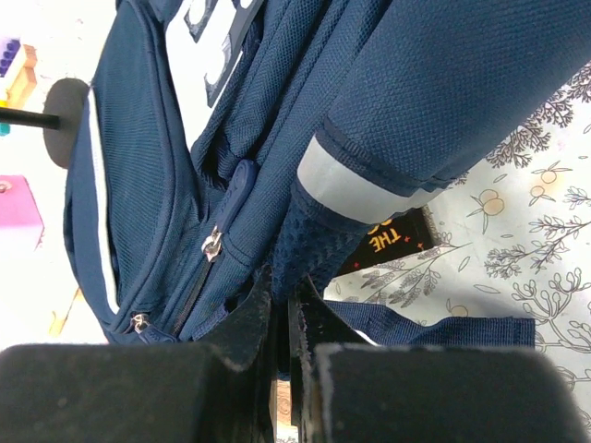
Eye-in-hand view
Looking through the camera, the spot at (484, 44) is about 8.0 centimeters away.
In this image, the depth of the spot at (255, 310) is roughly 9.7 centimeters.
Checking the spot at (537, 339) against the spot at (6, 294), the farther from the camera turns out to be the spot at (6, 294).
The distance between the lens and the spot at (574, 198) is 20.5 centimeters.
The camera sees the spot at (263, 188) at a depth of 14.1 centimeters.
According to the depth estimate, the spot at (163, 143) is 20.2 centimeters from the camera.
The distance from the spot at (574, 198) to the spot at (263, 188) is 16.6 centimeters.
